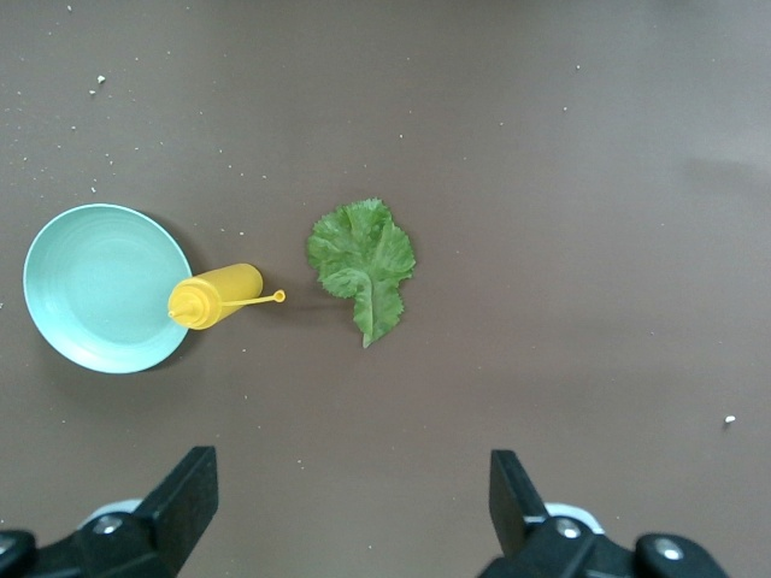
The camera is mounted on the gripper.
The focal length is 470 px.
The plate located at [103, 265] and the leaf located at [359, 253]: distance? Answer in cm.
about 30.6 centimetres
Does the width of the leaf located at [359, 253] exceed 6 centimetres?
yes
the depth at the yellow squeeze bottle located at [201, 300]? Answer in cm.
about 40.7 centimetres
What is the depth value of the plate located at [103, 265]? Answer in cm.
about 54.9 centimetres
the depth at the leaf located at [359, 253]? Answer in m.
about 0.538 metres
